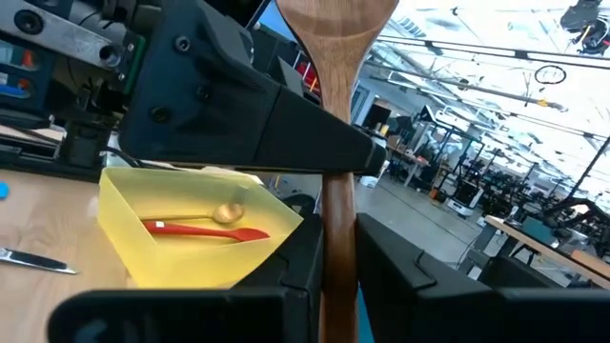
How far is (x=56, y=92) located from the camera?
0.338ft

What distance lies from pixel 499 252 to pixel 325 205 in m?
2.637

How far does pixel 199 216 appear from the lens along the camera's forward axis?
1.659 feet

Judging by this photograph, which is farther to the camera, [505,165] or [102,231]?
[505,165]

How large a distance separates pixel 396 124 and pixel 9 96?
5.733m

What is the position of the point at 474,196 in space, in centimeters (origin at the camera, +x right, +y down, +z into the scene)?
(265.5, 37.9, 487.9)

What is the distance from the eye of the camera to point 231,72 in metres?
0.108

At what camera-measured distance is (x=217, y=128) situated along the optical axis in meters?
0.111

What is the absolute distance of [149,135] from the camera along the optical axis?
0.350 ft

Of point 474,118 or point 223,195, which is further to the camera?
point 474,118

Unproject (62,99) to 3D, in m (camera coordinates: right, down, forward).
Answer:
(-0.083, -0.025, 0.104)

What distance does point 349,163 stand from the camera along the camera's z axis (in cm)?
10.3

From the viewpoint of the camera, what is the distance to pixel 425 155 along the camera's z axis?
529.2cm

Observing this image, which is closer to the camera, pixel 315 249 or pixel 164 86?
pixel 315 249

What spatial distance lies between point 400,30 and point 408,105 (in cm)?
123.0

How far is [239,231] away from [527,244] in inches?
83.85

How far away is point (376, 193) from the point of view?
14.819ft

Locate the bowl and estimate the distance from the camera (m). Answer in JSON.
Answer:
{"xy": [339, 23], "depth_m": 0.120}
